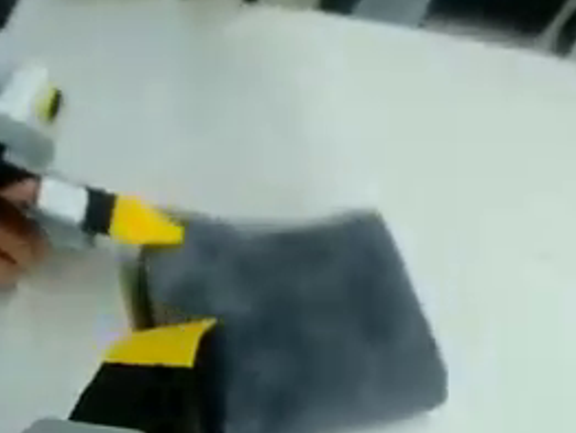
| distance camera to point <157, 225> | 29.3 cm |
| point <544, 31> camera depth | 255.8 cm |
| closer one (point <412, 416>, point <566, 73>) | Point <412, 416> |
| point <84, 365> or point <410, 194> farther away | Point <410, 194> |
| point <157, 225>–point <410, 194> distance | 30.6 cm |
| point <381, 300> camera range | 31.9 cm |
